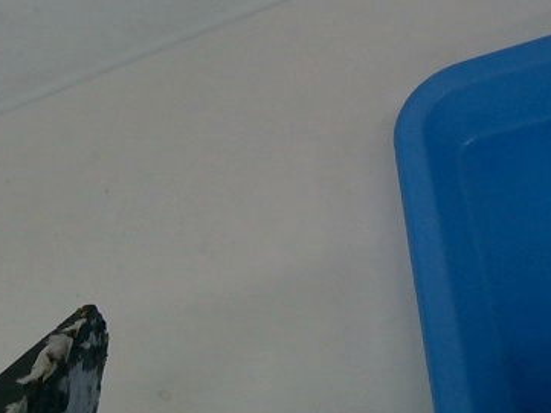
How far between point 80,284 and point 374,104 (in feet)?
0.627

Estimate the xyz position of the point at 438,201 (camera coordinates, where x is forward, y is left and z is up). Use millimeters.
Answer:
(245, -66, 2)

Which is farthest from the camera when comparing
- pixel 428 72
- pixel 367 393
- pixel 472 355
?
pixel 428 72

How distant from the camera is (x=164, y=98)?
0.399 m

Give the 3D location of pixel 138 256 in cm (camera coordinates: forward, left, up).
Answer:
(34.2, 7.5, -2.7)

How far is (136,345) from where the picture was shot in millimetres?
315

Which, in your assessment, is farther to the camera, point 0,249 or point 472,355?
point 0,249

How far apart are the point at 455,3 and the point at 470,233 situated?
14.6cm

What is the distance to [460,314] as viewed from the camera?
221 mm

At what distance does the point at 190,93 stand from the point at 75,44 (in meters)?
0.115

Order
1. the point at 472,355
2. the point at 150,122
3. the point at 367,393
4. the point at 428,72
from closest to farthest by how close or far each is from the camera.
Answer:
the point at 472,355
the point at 367,393
the point at 428,72
the point at 150,122

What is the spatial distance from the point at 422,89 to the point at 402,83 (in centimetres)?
5.0

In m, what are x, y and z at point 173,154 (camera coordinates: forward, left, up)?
(0.370, 0.061, 0.032)

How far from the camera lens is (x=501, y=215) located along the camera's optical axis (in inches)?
10.10

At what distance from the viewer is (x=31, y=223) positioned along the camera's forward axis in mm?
396

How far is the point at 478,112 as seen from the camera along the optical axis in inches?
10.59

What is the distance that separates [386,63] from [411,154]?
92mm

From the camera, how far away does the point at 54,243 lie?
1.239ft

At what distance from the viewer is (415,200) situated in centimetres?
24.6

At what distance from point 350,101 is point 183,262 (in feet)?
0.403

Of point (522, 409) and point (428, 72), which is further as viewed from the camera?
point (428, 72)

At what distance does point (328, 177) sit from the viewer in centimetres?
30.9

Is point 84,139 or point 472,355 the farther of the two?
point 84,139
